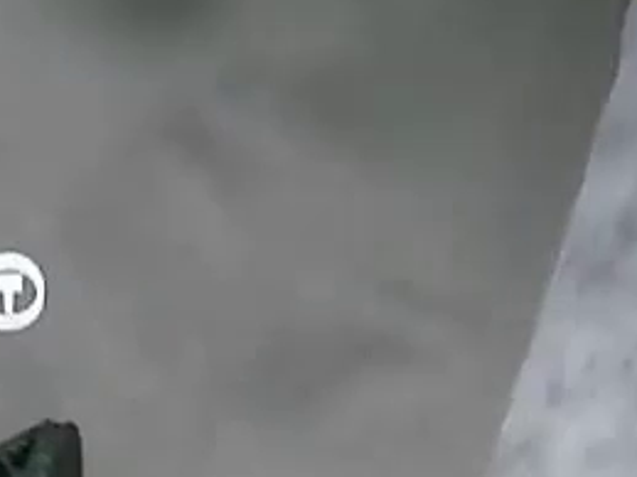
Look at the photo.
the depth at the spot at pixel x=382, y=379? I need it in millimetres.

206 mm

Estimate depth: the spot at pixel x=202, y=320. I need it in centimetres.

19.7 cm

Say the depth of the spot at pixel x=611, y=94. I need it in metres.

0.191 m

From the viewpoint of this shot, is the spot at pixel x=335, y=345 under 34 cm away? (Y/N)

Y

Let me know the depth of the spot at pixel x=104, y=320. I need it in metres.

0.190 m

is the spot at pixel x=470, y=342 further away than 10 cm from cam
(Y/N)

Y

